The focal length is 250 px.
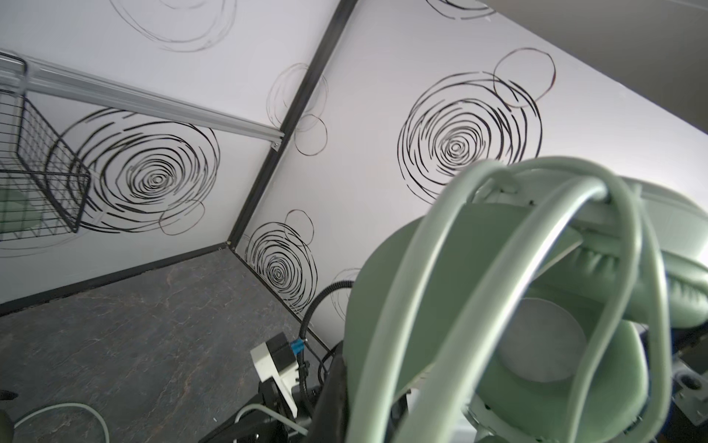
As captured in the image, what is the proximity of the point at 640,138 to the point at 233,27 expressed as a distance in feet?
2.771

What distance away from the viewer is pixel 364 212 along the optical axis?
0.742 m

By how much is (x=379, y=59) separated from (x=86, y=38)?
1.895 feet

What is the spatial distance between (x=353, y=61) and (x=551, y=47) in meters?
0.461

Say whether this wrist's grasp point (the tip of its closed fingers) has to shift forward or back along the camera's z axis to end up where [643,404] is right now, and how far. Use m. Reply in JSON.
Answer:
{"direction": "forward", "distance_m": 0.019}

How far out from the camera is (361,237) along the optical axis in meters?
0.756

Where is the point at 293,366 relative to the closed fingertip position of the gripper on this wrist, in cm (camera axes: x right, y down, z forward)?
(-7.3, 11.6, 22.0)

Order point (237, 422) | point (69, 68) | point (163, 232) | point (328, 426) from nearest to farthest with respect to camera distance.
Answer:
point (328, 426) < point (237, 422) < point (69, 68) < point (163, 232)

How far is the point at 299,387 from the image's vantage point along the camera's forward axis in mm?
338

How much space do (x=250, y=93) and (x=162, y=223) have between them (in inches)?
15.53

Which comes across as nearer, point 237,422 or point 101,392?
point 237,422

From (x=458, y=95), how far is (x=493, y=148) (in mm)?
150

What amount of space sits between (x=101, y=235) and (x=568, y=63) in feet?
3.513

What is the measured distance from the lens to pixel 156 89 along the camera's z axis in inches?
17.78

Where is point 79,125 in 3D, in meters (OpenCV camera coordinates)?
(-0.446, -0.153, 0.404)

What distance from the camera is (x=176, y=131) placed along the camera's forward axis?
53.3 cm

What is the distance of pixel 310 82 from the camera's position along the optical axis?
2.388 feet

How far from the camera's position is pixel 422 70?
2.075 ft

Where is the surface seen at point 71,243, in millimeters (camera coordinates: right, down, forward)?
(-574, 33, 505)

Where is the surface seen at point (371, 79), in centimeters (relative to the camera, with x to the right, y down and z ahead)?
(5.6, -37.6, 68.2)

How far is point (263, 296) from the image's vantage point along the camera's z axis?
0.808 metres

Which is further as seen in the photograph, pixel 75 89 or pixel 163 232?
pixel 163 232

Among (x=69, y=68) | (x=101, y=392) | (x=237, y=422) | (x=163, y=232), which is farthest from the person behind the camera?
(x=163, y=232)

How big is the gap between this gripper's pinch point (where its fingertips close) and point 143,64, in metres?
0.561

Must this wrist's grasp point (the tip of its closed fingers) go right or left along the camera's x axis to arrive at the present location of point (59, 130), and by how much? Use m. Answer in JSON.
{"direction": "left", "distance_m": 0.460}

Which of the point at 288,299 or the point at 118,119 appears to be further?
the point at 288,299

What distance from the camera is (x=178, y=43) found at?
1.421ft
